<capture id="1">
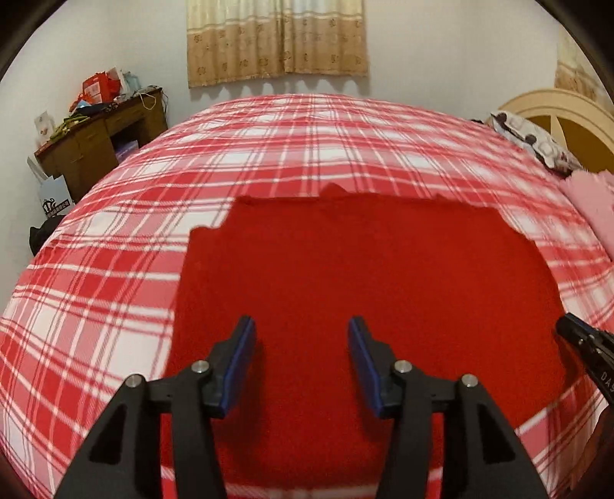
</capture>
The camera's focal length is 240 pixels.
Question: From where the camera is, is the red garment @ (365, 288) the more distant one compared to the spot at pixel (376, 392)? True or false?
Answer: True.

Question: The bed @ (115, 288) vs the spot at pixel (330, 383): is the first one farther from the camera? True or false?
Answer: True.

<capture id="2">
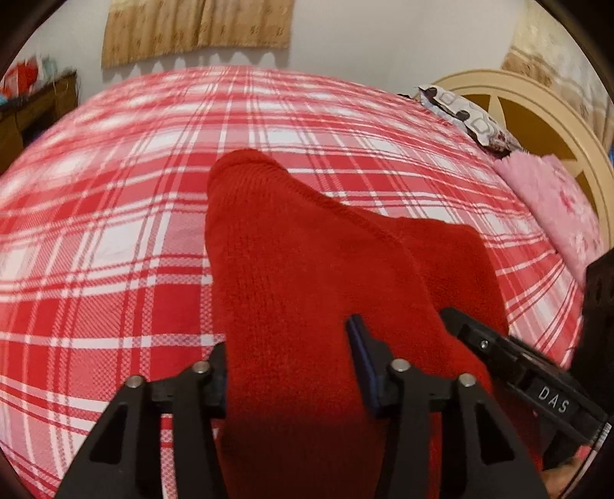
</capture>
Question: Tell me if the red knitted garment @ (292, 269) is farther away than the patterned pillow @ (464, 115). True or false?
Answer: False.

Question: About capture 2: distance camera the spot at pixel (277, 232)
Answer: 4.4 in.

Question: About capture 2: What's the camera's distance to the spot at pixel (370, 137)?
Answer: 13.9 in.

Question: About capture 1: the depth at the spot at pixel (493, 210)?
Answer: 8.9 in.

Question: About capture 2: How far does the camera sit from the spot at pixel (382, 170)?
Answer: 11.1 in.

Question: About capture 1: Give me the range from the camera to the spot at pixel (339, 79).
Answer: 57.1 in.

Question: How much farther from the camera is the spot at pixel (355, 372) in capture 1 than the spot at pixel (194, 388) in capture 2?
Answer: 2.1 in.

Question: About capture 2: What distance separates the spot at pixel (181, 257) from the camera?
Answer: 5.8 in.

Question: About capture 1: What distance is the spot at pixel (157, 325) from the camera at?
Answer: 6.1 in.

